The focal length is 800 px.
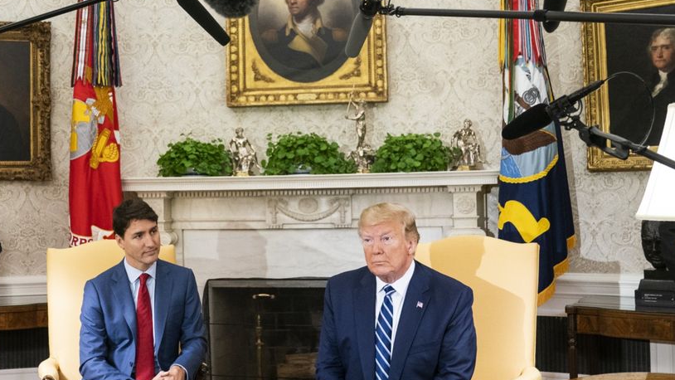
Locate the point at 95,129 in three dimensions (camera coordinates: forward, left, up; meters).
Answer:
(5.49, 1.69, 0.43)

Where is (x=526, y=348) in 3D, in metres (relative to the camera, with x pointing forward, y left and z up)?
(3.47, -0.81, -0.68)

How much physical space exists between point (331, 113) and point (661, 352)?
270 centimetres

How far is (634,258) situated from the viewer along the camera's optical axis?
5.41 metres

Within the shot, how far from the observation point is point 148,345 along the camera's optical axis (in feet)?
11.6

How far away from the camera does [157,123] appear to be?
19.5 feet

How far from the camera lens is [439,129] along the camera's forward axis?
18.8 feet

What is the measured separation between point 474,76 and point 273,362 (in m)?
2.45

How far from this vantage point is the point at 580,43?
5526 mm

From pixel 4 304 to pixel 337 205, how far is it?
2.32 m

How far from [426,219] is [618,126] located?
139 cm

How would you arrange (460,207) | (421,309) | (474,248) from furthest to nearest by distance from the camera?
1. (460,207)
2. (474,248)
3. (421,309)

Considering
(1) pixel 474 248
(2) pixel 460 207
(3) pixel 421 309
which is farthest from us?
(2) pixel 460 207

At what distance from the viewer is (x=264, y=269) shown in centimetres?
554

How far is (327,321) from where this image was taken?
10.7ft

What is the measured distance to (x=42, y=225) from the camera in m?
5.78

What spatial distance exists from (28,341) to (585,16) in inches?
202

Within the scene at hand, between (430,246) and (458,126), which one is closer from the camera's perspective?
(430,246)

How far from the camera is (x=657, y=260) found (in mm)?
4835

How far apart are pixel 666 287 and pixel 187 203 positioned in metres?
3.10

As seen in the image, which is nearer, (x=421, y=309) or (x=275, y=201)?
(x=421, y=309)

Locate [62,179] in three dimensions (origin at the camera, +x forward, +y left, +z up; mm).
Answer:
(5855, 2054, 78)

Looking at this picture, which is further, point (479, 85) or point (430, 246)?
point (479, 85)
